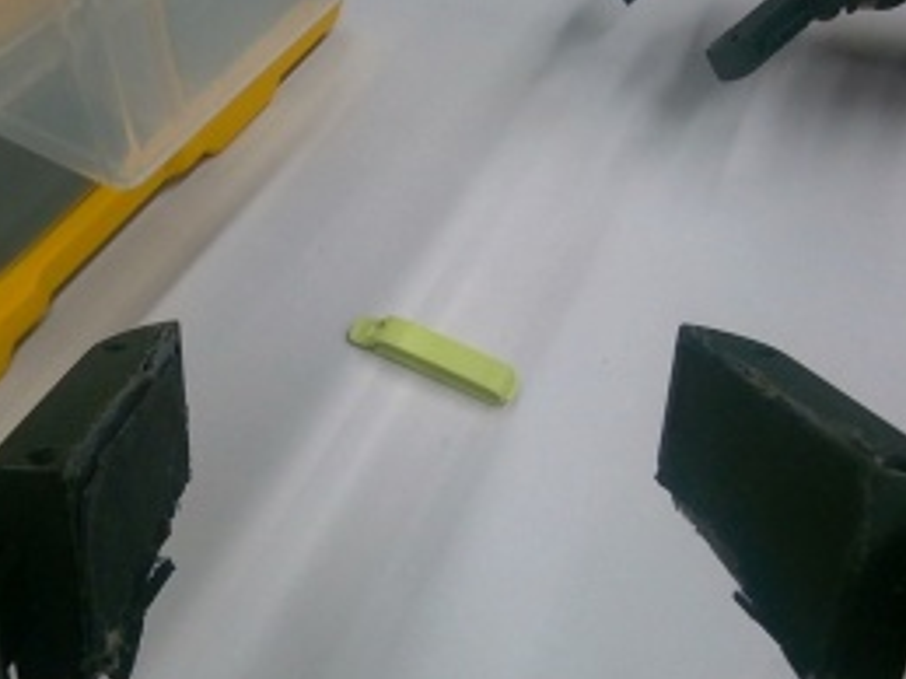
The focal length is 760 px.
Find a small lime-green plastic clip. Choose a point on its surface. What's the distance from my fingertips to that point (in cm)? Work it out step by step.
Where the fingertips would meet: at (425, 376), depth ≈ 11.4 cm
Small lime-green plastic clip: at (404, 341), depth ≈ 28.9 cm
Ahead = object depth - fingertip depth = 28.9 - 11.4 = 17.5 cm
Right of the fingertips ≈ 0.7 cm
Down from the fingertips ≈ -0.2 cm
Total distance = sqrt(ahead^2 + right^2 + down^2) = sqrt(17.5^2 + 0.7^2 + (-0.2)^2) = 17.5 cm
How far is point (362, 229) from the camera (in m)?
0.341
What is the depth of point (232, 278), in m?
0.323
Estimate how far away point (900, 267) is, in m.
0.330
